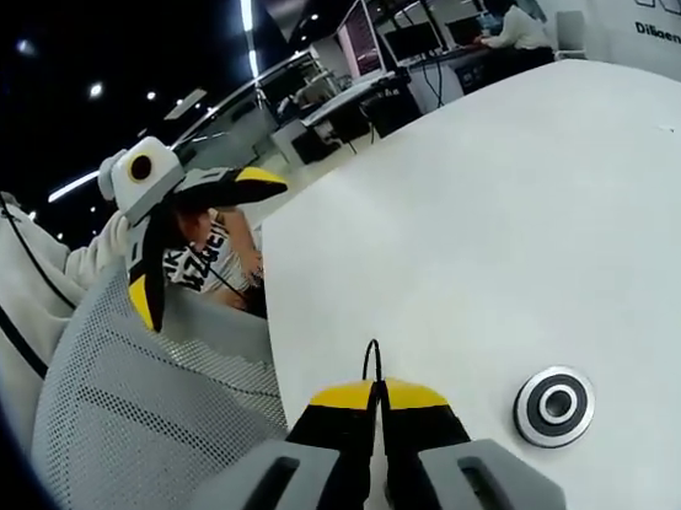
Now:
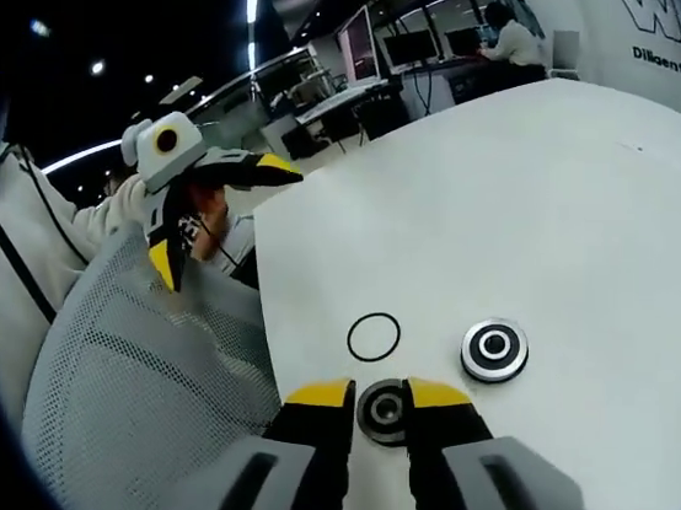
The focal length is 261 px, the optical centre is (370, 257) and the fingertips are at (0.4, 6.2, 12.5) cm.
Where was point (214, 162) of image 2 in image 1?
[194, 185]
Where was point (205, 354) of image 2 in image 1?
[206, 403]
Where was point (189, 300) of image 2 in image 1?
[184, 341]
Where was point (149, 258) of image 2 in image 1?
[129, 297]
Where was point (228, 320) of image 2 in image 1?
[230, 360]
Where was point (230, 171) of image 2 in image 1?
[211, 192]
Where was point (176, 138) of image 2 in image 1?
[150, 164]
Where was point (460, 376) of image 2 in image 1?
[510, 435]
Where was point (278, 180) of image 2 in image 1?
[262, 193]
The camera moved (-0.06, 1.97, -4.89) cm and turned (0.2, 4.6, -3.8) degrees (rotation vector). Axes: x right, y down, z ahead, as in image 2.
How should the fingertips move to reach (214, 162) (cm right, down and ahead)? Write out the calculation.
Same point in image 1: (194, 185)
Lens distortion: noticeable, but triangulation still works here
With the camera's turn undone = (194, 185) rotated by (-0.2, -4.6, 3.8) degrees = (168, 169)
Parallax in x = 168 - 214 = -46 px
Pixels from centre = 168 - 370 = -202 px
Depth = (focal length * move right - pixels from centre * move ahead) / parallax = (261 * (-0.06) - (-202) * (-4.89)) / (-46) = (-15.66 - 987.78) / (-46) = -1003.44 / (-46) = 21.8 cm
Right of the camera ~ -15.9 cm
Down from the camera ~ -9.6 cm
From the fingertips = (right, down, depth) - fingertips = (-15.9, -9.6, 21.8) - (0.4, 6.2, 12.5) = (-16.3, -15.8, 9.3) cm
Between the fingers? no
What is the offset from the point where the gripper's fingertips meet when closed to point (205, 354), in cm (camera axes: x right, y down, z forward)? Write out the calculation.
Same point in image 1: (206, 403)
Lens distortion: too large to triangulate
Depth ~ 19.0 cm
Right of the camera ~ -14.9 cm
Down from the camera ~ 8.8 cm
From the fingertips = (right, down, depth) - fingertips = (-14.9, 8.8, 19.0) - (0.4, 6.2, 12.5) = (-15.3, 2.6, 6.5) cm
Between the fingers? no
